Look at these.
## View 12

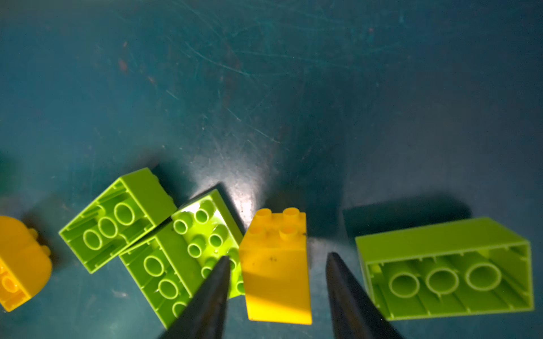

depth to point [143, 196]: 10.8 cm
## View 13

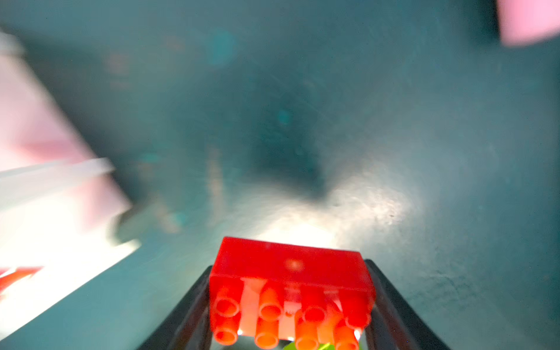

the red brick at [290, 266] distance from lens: 7.7 cm
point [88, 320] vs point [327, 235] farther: point [88, 320]
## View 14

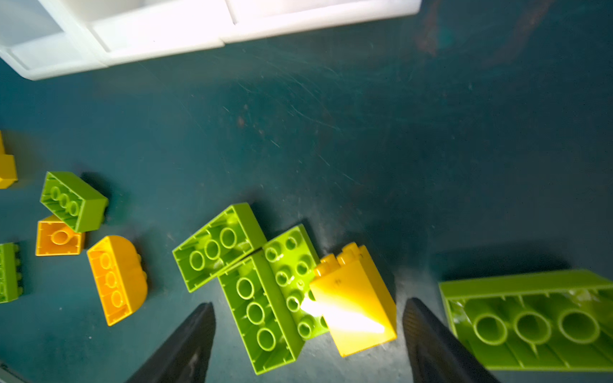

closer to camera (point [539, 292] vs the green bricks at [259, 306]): point [539, 292]
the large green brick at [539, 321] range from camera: 11.6 cm
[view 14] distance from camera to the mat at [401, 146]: 14.8 cm
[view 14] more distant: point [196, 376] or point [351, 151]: point [351, 151]
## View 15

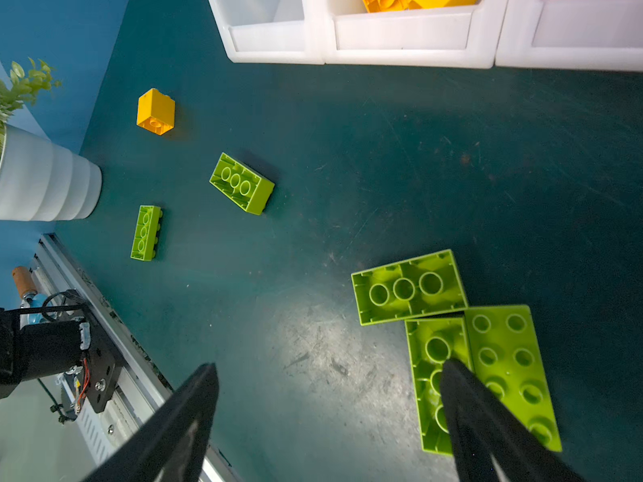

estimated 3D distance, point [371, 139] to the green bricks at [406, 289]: 11.2 cm
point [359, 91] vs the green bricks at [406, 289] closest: the green bricks at [406, 289]
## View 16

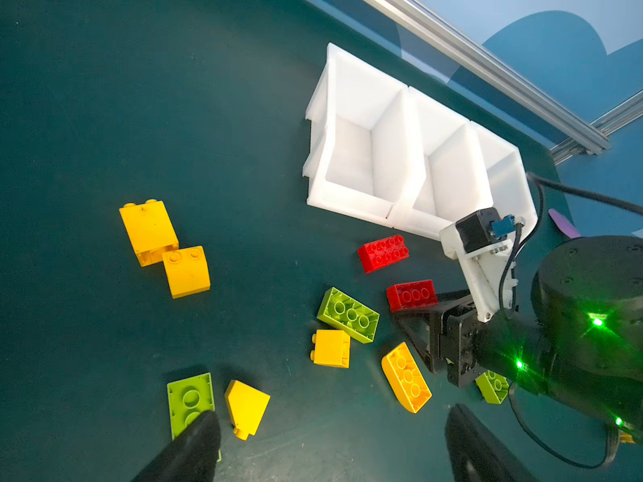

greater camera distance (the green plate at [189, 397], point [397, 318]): point [397, 318]
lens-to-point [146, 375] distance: 21.3 cm
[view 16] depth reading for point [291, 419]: 24.2 cm
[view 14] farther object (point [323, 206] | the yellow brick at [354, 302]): point [323, 206]
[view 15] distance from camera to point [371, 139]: 21.2 cm
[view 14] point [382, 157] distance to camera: 15.2 cm
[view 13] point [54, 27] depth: 12.2 cm
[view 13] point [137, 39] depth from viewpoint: 11.9 cm
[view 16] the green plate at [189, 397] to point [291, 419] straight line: 9.3 cm
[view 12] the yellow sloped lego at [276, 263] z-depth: 7.9 cm
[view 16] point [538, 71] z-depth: 58.5 cm
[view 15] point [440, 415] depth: 15.6 cm
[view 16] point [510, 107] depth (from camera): 64.4 cm
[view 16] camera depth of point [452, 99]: 58.5 cm
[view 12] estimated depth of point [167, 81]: 11.2 cm
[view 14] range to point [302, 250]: 16.0 cm
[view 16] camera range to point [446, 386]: 32.3 cm
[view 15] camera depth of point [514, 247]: 16.1 cm
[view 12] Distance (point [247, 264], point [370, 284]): 6.2 cm
